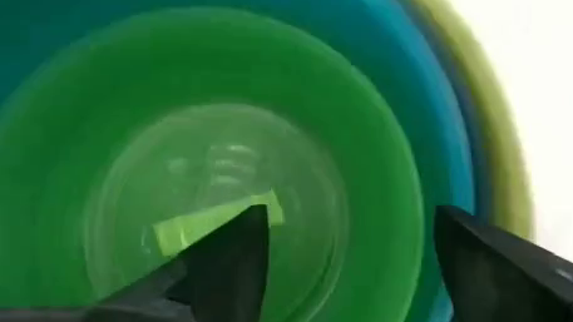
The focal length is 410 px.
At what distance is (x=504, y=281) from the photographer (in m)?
0.07

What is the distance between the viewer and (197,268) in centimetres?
7.1

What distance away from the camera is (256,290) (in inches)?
3.60

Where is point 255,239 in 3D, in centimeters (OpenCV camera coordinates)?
(-0.7, 1.7, 9.0)

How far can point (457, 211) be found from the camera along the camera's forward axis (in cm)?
9.7

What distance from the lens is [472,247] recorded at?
0.08 meters

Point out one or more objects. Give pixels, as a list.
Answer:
- small bright green bowl [74, 150]
- teal bowl [424, 89]

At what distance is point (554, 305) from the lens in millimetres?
58

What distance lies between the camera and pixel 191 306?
60 mm

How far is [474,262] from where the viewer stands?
0.08 meters

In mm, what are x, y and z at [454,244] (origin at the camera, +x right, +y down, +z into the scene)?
(39, 19, 91)
